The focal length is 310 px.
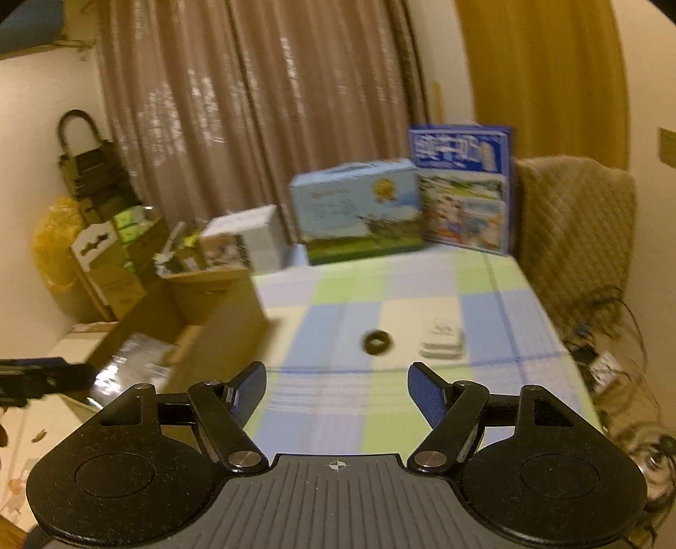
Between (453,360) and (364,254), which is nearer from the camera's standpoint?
(453,360)

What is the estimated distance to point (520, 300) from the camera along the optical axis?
512mm

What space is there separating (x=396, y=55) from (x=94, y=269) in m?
1.69

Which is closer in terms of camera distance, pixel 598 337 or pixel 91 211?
pixel 598 337

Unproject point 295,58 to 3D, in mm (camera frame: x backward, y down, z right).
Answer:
(-1233, -1157, -201)

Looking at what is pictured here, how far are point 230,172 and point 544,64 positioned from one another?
159.1cm

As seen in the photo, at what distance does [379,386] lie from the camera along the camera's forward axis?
1.424 feet

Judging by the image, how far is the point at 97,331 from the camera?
1.26 meters

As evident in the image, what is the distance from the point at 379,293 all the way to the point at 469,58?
597 millimetres

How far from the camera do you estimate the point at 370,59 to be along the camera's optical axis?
1200mm

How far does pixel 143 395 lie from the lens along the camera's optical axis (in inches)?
2.95

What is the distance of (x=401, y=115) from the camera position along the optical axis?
4.249ft

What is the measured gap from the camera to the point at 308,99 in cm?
136.0

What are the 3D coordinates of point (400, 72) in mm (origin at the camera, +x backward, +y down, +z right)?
(-1181, -1019, 293)

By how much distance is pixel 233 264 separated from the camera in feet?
2.49

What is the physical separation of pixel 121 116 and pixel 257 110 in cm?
103.0

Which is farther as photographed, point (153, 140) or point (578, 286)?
point (153, 140)

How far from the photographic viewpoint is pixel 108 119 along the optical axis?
1.47m

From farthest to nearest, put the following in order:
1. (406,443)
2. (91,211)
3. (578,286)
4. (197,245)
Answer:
(91,211)
(197,245)
(578,286)
(406,443)

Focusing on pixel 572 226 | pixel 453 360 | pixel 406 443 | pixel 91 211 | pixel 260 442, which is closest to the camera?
pixel 406 443

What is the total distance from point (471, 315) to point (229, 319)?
15.70 inches

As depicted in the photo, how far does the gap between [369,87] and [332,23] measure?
403mm

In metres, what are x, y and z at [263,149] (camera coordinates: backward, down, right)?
(-1.492, -0.746, -0.381)
